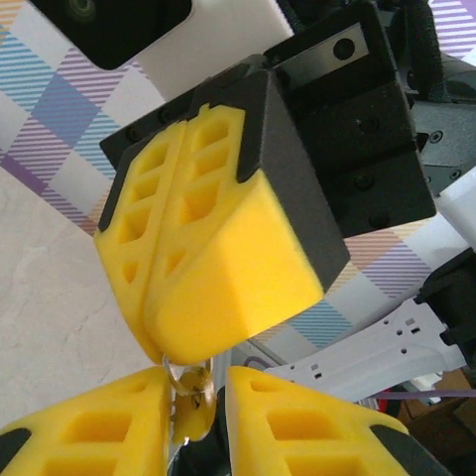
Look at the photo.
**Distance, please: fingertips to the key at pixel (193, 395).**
1.2 cm

